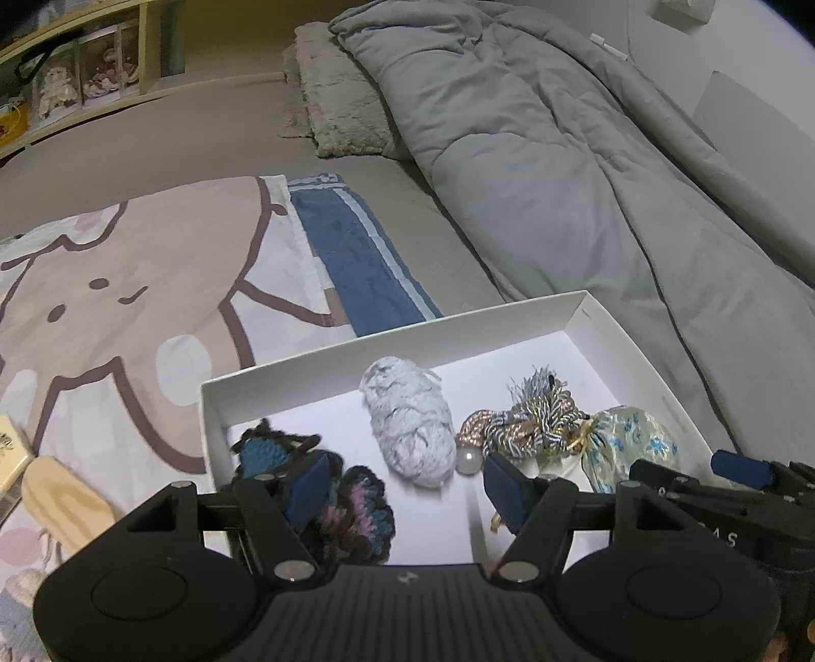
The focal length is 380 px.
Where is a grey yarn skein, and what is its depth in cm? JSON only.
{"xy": [413, 428], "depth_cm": 20.1}
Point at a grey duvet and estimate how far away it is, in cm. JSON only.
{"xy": [586, 153], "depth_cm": 37.8}
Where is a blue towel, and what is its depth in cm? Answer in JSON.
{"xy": [357, 255], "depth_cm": 34.1}
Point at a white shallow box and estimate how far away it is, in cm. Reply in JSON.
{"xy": [387, 334], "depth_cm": 23.3}
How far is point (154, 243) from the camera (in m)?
0.299
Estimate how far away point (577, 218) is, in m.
0.320
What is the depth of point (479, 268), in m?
0.403
